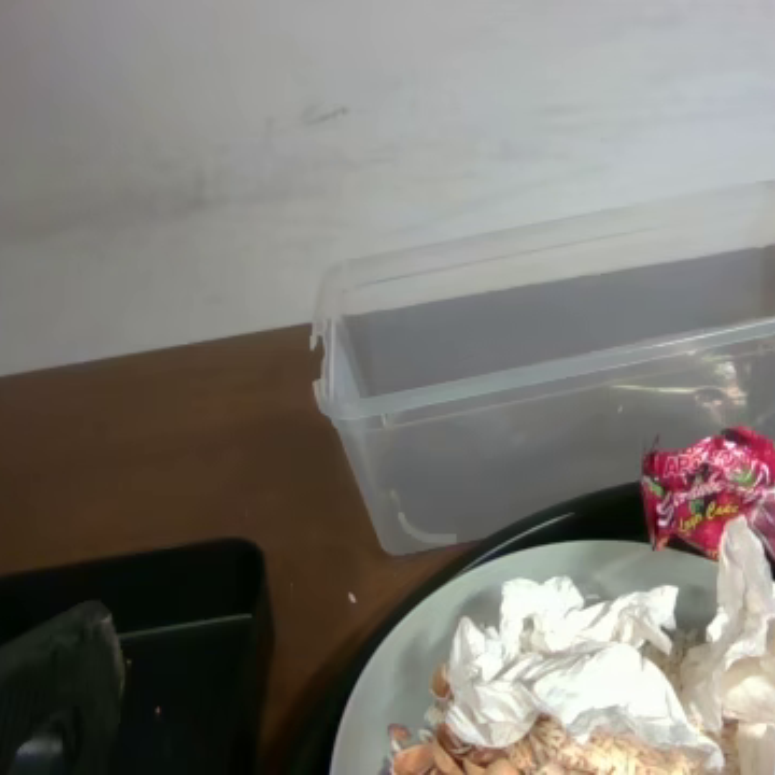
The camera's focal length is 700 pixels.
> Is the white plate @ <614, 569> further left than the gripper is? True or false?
False
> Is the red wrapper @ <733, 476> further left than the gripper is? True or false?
False
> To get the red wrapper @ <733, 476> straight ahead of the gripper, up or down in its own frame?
Down
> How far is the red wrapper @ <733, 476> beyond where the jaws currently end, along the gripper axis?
174 millimeters
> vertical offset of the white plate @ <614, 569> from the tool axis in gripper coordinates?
Down by 132 millimeters
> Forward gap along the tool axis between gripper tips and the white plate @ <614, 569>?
169 millimeters
